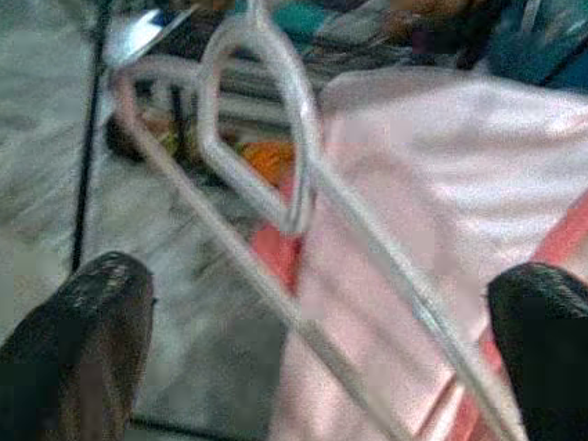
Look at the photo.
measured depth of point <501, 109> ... 26 cm.
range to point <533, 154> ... 25 cm.
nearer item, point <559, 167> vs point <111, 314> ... Point <111, 314>.
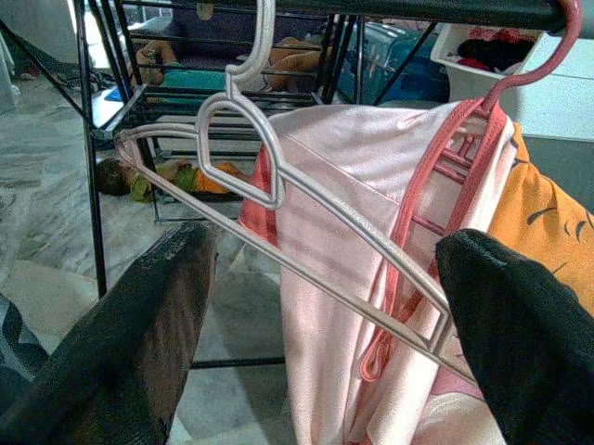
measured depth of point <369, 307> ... 34 cm.
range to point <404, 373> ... 35 cm.
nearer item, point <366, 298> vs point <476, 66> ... Point <366, 298>.
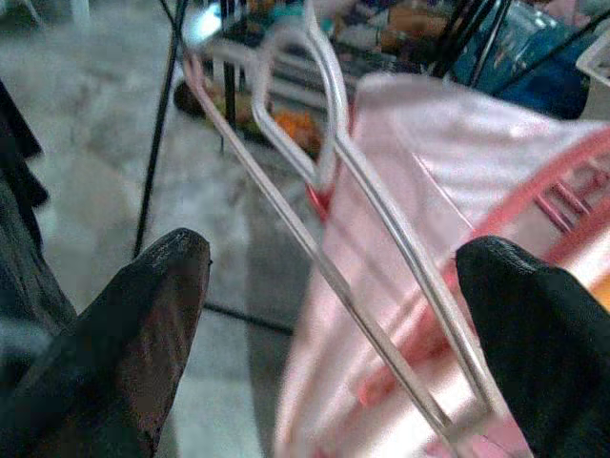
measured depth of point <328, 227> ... 32 cm.
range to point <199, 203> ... 118 cm.
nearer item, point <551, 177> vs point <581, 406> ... Point <581, 406>.
